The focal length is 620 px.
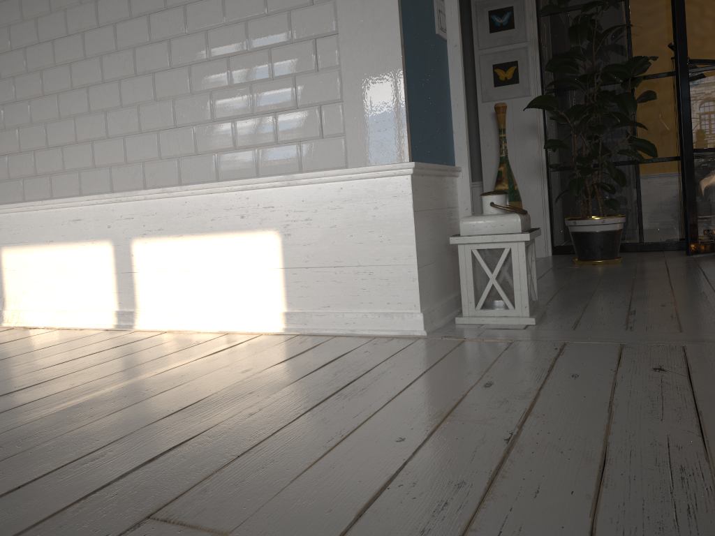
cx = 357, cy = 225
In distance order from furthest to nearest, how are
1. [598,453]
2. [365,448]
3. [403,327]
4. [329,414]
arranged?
[403,327]
[329,414]
[365,448]
[598,453]

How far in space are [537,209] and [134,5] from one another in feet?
10.1

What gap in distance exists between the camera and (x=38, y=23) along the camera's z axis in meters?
2.82

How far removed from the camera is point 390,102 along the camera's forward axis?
211 cm

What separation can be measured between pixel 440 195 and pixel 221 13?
1.10 meters

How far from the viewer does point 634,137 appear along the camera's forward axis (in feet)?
13.4

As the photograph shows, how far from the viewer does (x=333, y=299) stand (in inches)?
89.7

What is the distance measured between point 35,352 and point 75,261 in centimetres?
60

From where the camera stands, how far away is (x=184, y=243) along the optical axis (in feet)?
8.41

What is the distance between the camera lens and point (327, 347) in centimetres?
205

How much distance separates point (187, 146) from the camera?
2495 millimetres

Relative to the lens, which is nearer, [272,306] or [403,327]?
[403,327]

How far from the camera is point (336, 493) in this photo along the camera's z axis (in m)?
0.98

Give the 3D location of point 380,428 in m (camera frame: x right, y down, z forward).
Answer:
(0.05, 0.41, 1.26)

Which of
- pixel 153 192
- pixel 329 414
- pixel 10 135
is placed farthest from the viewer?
pixel 10 135

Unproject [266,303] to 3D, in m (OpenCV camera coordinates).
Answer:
(-0.35, 0.30, 2.41)

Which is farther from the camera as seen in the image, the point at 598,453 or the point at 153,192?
the point at 153,192

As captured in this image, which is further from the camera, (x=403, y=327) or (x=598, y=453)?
(x=403, y=327)

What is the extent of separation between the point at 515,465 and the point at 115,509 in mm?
656

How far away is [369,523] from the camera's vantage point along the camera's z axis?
89 cm

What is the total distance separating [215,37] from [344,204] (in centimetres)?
85

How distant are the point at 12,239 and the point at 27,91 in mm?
727

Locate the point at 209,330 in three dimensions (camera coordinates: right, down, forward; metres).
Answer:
(-0.60, 0.42, 2.50)
